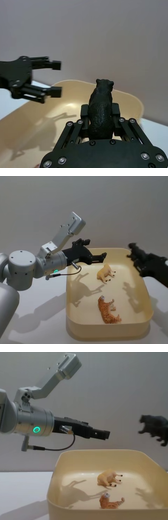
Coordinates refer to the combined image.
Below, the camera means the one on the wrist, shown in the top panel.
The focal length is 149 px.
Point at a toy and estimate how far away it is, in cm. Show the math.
Position in the image: (101, 104)
Edges: (88, 109), (112, 109)
Apparent span = 112 − 88 = 24 px
True span ≈ 2.6 cm
Distance = focal length × true span / apparent span = 149 × 2.6 / 24 = 16.1 cm
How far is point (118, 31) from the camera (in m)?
0.329
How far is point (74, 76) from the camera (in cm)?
47.2
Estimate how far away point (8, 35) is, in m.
0.547
